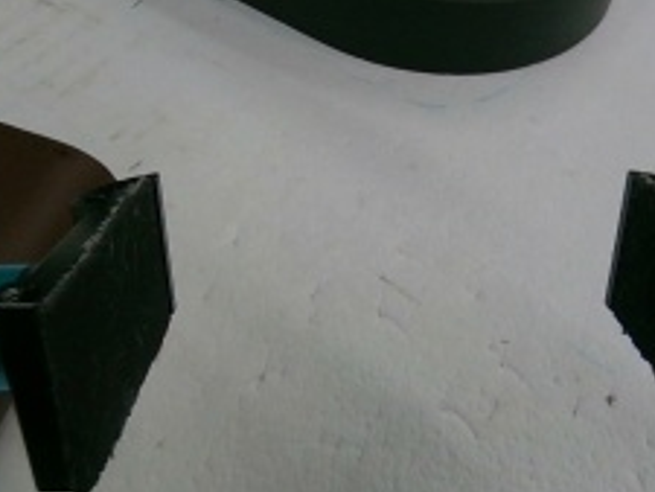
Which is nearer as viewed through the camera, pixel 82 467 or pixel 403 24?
pixel 82 467

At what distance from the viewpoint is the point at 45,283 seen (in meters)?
0.08

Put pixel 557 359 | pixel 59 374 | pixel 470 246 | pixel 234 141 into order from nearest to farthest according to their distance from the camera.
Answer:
1. pixel 59 374
2. pixel 557 359
3. pixel 470 246
4. pixel 234 141

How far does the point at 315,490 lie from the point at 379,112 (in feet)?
0.40

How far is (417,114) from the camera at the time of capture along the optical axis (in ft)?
0.69

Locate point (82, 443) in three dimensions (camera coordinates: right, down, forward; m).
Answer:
(-0.030, 0.024, 0.078)

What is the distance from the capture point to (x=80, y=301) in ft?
0.26

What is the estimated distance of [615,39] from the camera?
0.779 ft

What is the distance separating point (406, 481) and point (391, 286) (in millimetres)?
51

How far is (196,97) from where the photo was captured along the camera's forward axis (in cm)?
21.3

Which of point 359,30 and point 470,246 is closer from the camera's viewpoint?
point 470,246

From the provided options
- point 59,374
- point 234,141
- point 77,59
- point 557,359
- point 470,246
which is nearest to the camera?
point 59,374

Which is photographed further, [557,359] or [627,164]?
[627,164]

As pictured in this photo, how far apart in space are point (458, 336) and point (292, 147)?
8.0 centimetres

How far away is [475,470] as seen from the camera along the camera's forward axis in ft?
0.47

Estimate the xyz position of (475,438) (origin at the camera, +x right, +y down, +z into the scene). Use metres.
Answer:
(0.035, 0.045, 0.148)

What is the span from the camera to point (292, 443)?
0.15 metres

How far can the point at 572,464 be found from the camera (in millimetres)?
145

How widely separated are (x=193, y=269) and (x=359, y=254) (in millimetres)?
46

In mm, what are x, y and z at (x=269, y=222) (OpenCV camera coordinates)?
(-17, -7, 183)

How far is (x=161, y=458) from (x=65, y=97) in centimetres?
12.8

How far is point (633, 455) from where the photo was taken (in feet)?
0.48

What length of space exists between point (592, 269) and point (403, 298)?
0.06m
